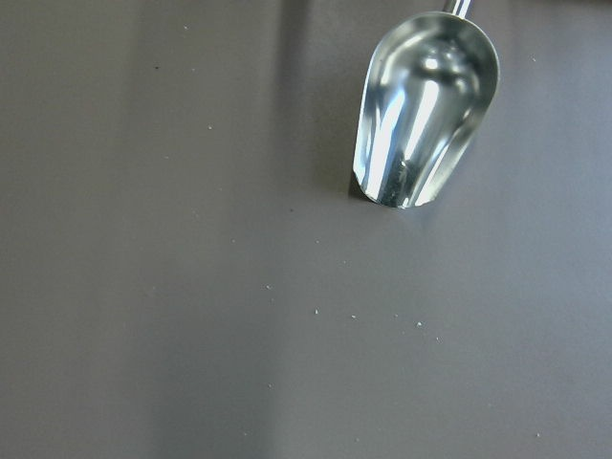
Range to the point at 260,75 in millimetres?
Around 374 mm.
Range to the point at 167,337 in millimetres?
Around 343 mm.
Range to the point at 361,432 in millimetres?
Around 336 mm.
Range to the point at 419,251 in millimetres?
Around 355 mm.
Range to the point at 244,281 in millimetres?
Around 350 mm.
